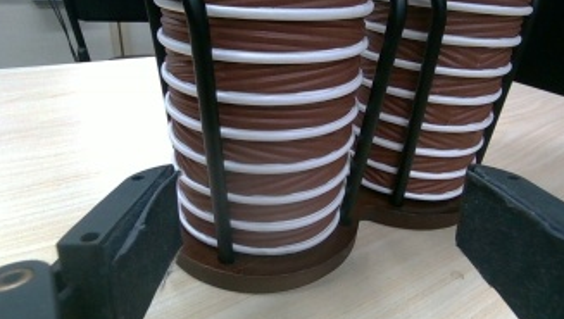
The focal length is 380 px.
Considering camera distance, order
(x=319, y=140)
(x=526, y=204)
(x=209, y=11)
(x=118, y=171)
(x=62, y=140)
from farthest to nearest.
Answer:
(x=62, y=140) → (x=118, y=171) → (x=319, y=140) → (x=209, y=11) → (x=526, y=204)

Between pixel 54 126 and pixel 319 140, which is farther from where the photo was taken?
pixel 54 126

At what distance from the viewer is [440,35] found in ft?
0.54

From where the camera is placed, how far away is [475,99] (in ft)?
0.61

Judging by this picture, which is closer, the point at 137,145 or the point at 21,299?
the point at 21,299

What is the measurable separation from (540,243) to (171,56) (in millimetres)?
130

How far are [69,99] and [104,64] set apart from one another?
121mm

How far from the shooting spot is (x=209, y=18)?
0.12 metres

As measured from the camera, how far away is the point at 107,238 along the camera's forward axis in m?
0.07

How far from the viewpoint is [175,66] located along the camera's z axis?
0.14 metres

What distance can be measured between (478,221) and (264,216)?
0.09 meters

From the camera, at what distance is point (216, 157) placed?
0.14 metres

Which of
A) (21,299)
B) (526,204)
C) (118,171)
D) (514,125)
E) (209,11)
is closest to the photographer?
(21,299)

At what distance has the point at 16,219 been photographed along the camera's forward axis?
19.8cm

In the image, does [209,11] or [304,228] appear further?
[304,228]

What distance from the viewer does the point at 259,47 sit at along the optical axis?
0.12 metres

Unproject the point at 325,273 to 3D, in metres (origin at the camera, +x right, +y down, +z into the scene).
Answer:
(0.020, 0.053, 0.175)

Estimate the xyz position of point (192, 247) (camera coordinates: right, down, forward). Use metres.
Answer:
(-0.042, 0.041, 0.175)

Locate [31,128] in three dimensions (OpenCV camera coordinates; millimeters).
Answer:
(-197, -24, 293)

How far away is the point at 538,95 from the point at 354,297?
43.4 centimetres

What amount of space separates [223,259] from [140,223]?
9.7cm

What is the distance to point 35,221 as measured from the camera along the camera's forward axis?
0.650 feet

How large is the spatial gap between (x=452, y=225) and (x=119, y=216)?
0.20m
